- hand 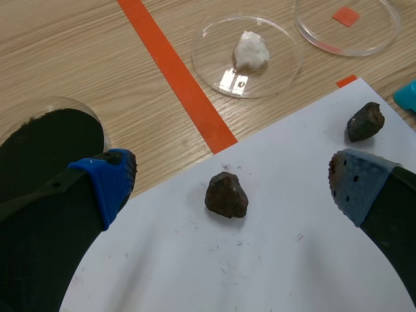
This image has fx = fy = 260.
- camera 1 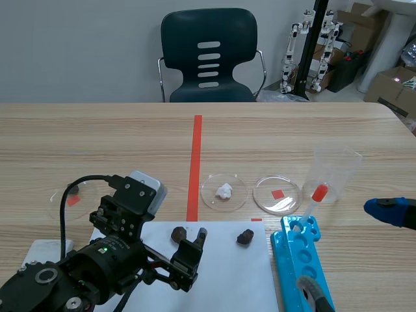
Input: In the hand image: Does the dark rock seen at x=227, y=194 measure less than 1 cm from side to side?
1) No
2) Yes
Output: 1)
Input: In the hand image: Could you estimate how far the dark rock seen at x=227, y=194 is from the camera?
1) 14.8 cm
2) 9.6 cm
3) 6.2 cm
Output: 1)
